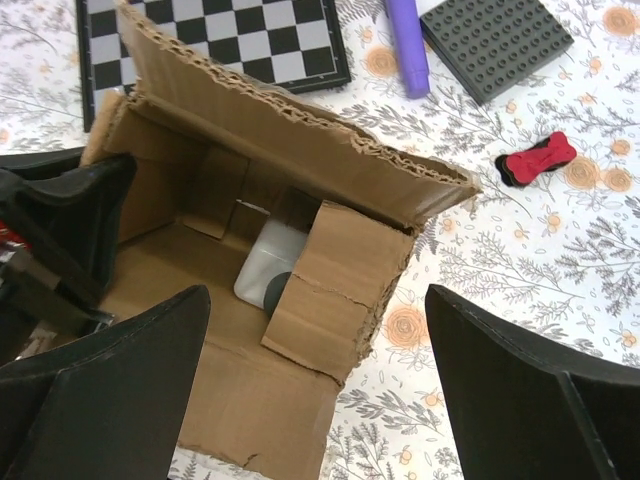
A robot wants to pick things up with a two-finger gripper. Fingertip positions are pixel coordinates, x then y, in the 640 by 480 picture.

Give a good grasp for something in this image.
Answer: [[522, 141], [548, 182]]

